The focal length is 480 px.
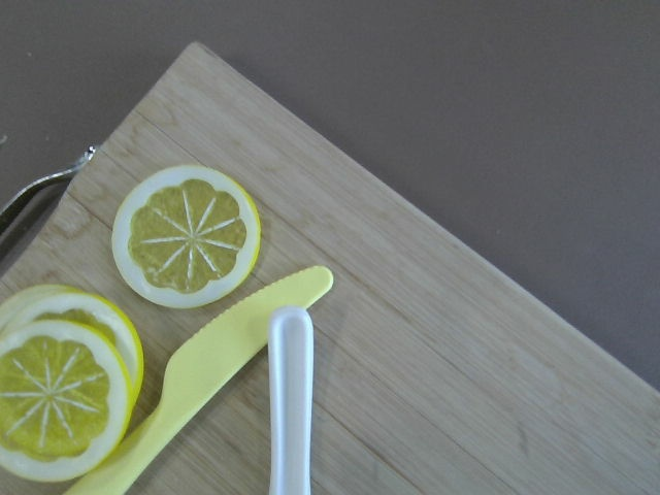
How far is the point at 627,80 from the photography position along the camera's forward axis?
0.213m

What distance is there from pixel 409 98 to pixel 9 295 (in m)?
0.188

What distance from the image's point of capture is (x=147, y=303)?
0.192 metres

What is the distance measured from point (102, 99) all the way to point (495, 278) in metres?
0.191

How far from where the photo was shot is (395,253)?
0.629ft

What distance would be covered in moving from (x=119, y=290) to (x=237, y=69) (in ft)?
0.364

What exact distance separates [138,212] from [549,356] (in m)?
0.171

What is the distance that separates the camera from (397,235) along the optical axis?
193mm

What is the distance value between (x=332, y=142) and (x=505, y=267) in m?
0.093

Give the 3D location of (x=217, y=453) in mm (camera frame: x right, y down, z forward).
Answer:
(-44, 78, 184)

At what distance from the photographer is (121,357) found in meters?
0.176

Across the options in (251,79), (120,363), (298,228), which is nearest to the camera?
(120,363)

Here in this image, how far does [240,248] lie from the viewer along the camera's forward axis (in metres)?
0.189

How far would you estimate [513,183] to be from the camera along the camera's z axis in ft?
0.685

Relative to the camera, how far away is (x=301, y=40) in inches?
8.69

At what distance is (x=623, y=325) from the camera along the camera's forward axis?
0.200m

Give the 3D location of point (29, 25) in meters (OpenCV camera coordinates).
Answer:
(-0.143, -0.107, 0.227)

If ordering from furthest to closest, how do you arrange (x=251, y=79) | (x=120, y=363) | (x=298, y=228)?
(x=251, y=79)
(x=298, y=228)
(x=120, y=363)

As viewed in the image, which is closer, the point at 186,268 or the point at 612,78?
the point at 186,268

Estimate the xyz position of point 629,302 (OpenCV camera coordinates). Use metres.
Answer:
(0.125, 0.022, 0.201)

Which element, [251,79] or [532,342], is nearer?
[532,342]

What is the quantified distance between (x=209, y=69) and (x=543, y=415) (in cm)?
19.4
